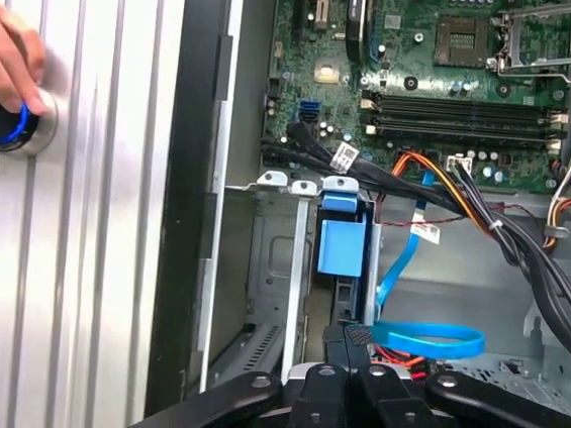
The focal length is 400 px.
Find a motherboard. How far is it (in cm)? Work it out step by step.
Pixel: (398, 59)
Endpoints: (273, 46), (566, 70)
Size in pixels = √((566 - 273)² + (70 - 46)²) = 294 px
Real size ≈ 23.5 cm
Depth = focal length · real size / size in pixels = 400 · 23.5 / 294 = 32.0 cm
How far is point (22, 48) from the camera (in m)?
0.35
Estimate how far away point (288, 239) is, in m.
0.35
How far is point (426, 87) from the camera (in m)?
0.33
